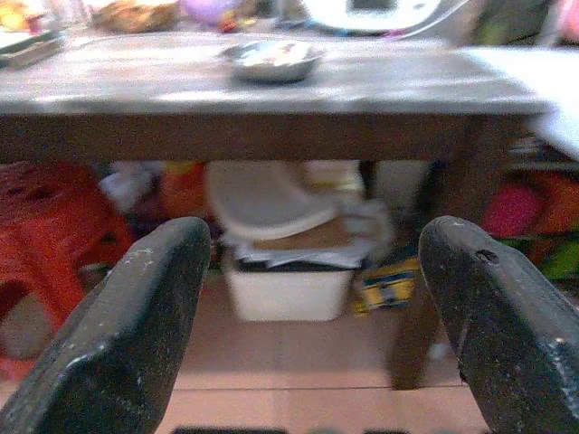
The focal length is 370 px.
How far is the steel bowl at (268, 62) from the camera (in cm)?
46.2
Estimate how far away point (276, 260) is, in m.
0.85
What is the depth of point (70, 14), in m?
0.76
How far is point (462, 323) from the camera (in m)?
0.08
